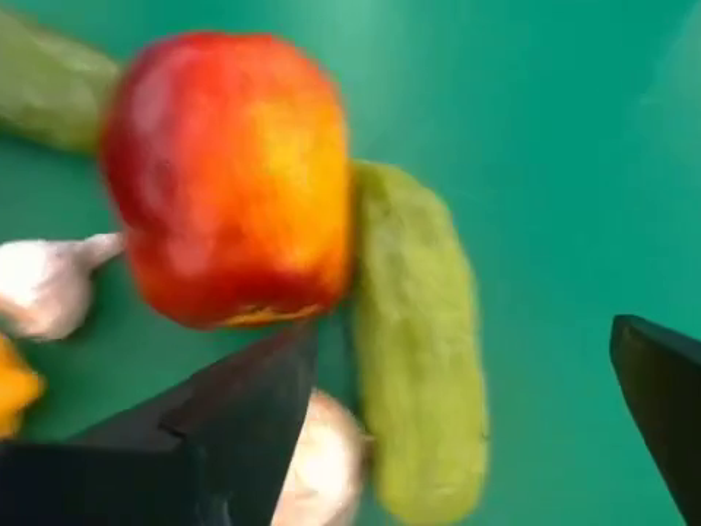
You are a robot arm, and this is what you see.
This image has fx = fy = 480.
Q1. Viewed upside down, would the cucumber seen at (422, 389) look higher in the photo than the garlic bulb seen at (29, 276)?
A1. Yes

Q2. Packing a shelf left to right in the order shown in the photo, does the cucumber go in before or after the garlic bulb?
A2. After

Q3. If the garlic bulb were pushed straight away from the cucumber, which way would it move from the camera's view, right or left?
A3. Left

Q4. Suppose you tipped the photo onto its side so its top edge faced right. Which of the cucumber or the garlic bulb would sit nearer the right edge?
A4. The garlic bulb

